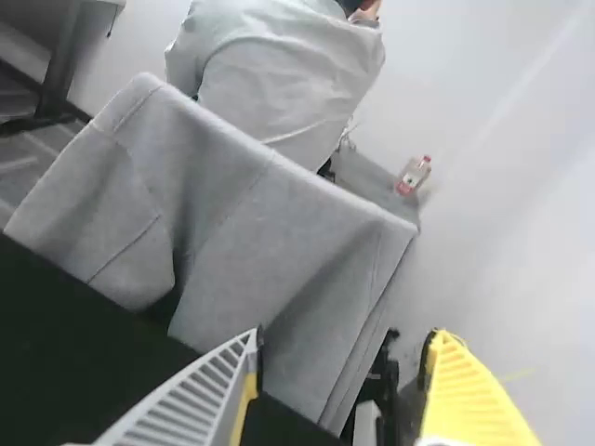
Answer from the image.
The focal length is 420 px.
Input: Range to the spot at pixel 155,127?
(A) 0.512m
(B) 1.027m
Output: (A) 0.512m
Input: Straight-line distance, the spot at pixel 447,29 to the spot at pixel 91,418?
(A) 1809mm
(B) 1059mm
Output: (A) 1809mm
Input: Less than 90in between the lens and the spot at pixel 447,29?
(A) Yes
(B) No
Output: (A) Yes
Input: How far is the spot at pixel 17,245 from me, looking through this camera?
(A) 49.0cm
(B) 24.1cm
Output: (A) 49.0cm
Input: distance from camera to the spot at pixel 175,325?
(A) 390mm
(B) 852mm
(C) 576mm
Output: (C) 576mm
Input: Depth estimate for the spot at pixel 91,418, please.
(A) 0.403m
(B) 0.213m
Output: (A) 0.403m
